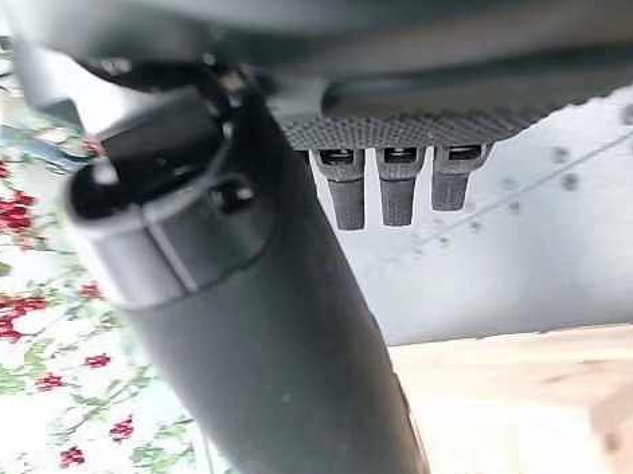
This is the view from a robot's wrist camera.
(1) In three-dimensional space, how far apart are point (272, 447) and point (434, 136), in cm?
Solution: Around 6.9 cm
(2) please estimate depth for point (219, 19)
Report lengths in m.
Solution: Around 0.047 m
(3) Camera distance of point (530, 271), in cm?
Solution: Around 27.9 cm
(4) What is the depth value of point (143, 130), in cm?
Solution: Around 5.6 cm
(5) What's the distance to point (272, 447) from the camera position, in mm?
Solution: Around 69 mm
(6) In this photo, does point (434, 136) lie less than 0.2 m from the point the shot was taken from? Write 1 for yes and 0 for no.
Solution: 1
